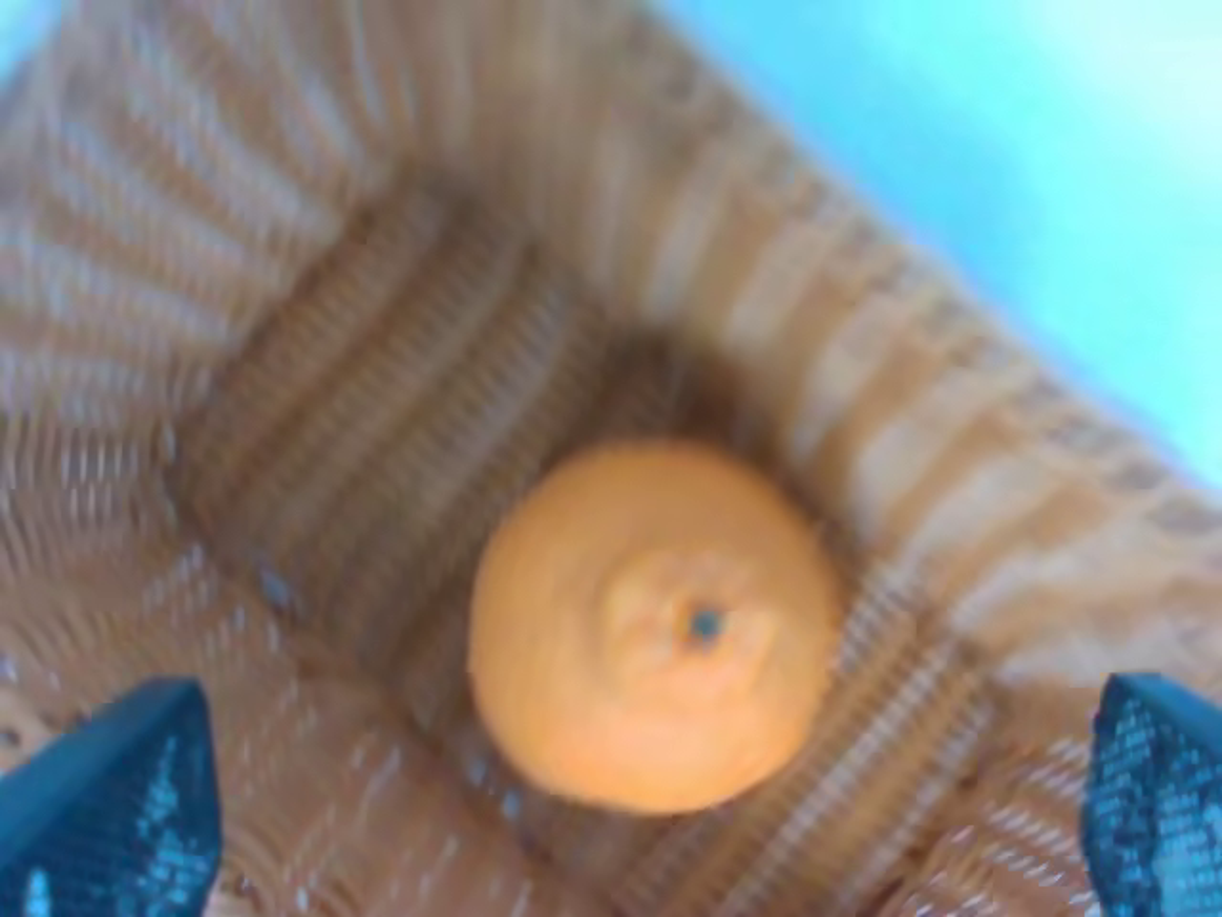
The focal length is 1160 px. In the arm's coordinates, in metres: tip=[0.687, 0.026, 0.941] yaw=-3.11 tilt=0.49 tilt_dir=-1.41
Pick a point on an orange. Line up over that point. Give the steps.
Orange: pixel (659, 621)
Going straight down, the gripper lands at: (647, 651)
Error right in the picture ≈ 0.002 m
Error up in the picture ≈ 0.006 m
Picture right, in the arm's axes = (cos(yaw), sin(yaw)) = (cos(-3.11), sin(-3.11)) = (-1.000, -0.032)
Picture up, in the arm's axes = (-sin(yaw), cos(yaw)) = (0.032, -1.000)
Move = error right × picture right + error up × picture up = 0.002 × (-1.000, -0.032) + 0.006 × (0.032, -1.000) = (-0.002, -0.006) m
New position = tip + move = (0.687, 0.026) + (-0.002, -0.006) = (0.685, 0.020) m
Length of the move = √((-0.002)² + (-0.006)²) = 0.006 m
Lined up to begin with (within 0.02 m)? 0.006 < 0.02, so yes
